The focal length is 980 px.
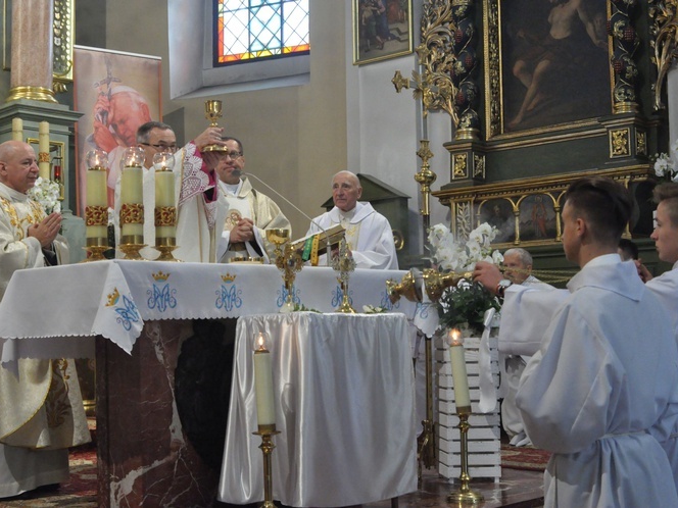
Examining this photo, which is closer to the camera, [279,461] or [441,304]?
[279,461]

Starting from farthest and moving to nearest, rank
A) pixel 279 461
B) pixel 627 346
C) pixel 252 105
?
1. pixel 252 105
2. pixel 279 461
3. pixel 627 346

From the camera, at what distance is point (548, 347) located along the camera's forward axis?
106 inches

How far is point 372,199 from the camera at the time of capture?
1053 cm

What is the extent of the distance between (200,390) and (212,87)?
9007mm

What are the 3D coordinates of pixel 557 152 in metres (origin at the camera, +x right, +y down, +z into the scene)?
(2.12, -0.99, 9.57)

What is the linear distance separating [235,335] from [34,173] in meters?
1.81

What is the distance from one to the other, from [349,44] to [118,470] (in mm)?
7934

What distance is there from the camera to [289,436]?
408cm

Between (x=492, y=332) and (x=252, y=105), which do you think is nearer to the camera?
(x=492, y=332)

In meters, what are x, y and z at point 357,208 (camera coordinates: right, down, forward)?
(0.13, -0.32, 7.00)

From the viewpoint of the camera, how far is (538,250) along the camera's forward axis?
30.4ft

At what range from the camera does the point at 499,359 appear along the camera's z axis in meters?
6.56

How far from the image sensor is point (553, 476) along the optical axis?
111 inches

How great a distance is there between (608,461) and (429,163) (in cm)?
805

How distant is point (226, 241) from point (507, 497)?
6.56ft

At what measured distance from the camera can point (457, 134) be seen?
33.2ft

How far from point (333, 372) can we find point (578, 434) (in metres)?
1.67

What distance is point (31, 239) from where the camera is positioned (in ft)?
17.2

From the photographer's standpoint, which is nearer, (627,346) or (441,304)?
(627,346)

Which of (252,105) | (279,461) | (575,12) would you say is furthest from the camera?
(252,105)

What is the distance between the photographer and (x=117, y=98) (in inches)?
464

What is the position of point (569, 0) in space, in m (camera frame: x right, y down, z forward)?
(2.23, -2.46, 9.57)
